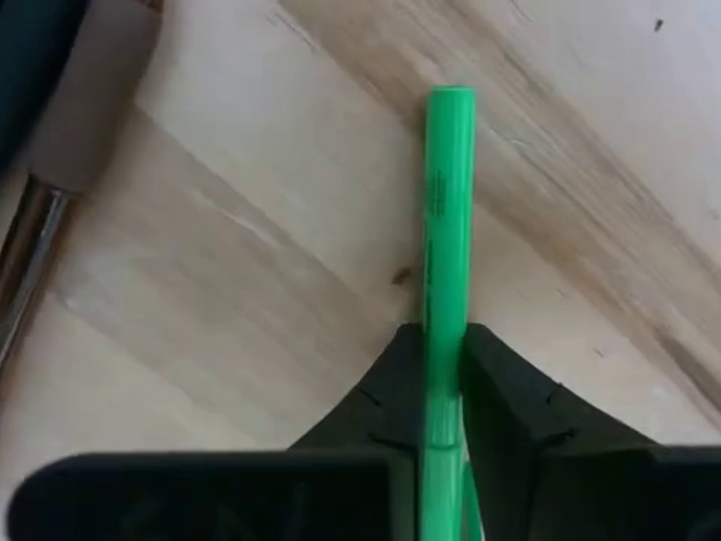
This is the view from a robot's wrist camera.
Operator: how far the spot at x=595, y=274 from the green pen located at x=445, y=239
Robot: approx 3.7 centimetres
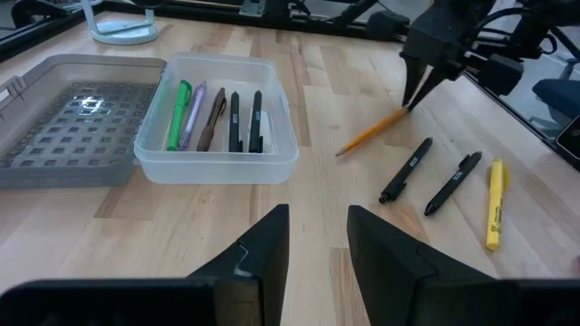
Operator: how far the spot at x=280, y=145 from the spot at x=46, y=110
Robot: approx 26.0 centimetres
